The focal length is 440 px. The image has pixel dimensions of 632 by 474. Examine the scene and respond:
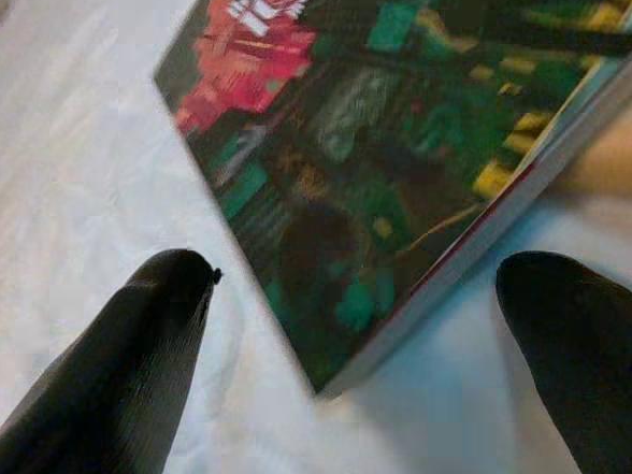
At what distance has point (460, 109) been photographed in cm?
9.8

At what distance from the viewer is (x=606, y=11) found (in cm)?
8.2

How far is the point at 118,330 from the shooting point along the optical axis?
0.222ft

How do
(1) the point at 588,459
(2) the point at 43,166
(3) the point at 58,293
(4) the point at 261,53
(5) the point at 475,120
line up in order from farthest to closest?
(2) the point at 43,166, (3) the point at 58,293, (4) the point at 261,53, (5) the point at 475,120, (1) the point at 588,459

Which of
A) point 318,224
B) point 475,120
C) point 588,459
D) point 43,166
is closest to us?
point 588,459

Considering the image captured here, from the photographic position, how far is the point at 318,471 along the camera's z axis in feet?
0.40

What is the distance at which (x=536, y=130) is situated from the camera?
0.09m

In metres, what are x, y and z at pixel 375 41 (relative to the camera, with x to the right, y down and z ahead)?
(0.017, -0.056, 0.125)

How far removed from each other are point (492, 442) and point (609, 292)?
0.04 metres

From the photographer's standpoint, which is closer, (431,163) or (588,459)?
(588,459)

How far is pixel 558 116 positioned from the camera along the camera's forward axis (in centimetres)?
8.3

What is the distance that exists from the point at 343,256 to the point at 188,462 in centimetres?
9.4

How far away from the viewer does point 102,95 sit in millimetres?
305

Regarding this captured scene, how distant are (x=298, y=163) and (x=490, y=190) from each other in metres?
0.06

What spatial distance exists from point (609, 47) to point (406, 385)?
0.08m

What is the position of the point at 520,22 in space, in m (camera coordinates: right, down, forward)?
(0.044, -0.046, 0.093)

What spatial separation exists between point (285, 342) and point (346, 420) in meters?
0.03

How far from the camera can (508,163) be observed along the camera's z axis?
0.286 feet

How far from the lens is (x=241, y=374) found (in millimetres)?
142

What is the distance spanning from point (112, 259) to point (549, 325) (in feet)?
0.63

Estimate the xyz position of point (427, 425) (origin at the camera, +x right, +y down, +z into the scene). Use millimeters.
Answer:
(26, 45, 105)

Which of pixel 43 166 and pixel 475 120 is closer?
pixel 475 120

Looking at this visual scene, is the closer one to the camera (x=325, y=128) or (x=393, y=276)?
(x=393, y=276)
